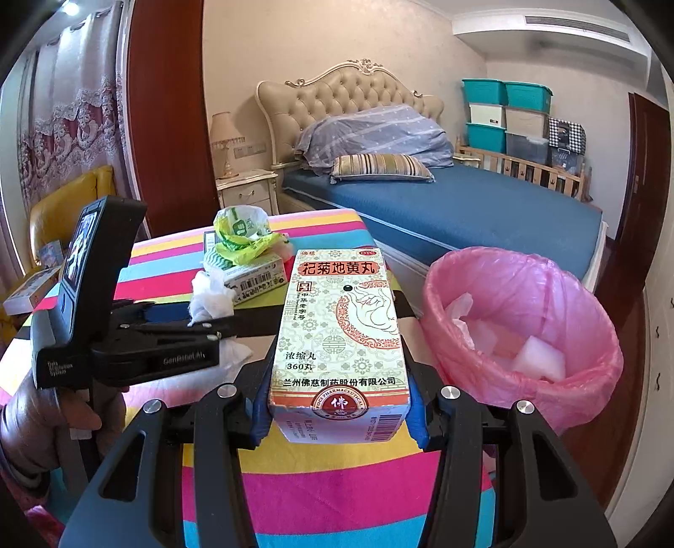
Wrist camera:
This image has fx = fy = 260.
**Which side of the image would the pink-lined trash bin at [522, 332] move toward on its way to the small carton at [257, 277], the left or the right?
A. right
B. left**
B.

**Given a maximum jaw aperture of 100mm, is the cream medicine box at [340, 328] too wide to be grasped between the jaws?
A. Yes
B. No**
B.

**Is the cream medicine box at [340, 328] positioned on the right or on the left of the blue cover at [464, 206], as seen in the image?
A. left
B. right**
A.

**Given that the pink-lined trash bin at [522, 332] won't move, must the nightstand at [247, 190] go left or right to reach it?
A. left
B. right**
B.

**The nightstand at [247, 190] is fixed. To meet it, should the pink-lined trash bin at [522, 332] go farther from the camera or closer to the camera? Pick one of those two.
A. closer
B. farther**
B.

**To reach the blue cover at [464, 206] in this image, which way should the cream medicine box at [340, 328] go vertically?
A. up
B. down**
A.

**Looking at the pink-lined trash bin at [522, 332], would the cream medicine box at [340, 328] have to come closer to the camera or go farther from it to end up there?
A. farther
B. closer**
A.

**Quick one: is the cream medicine box at [340, 328] closer to the lens than the blue cover at [464, 206], or farther?
A. farther
B. closer**
B.

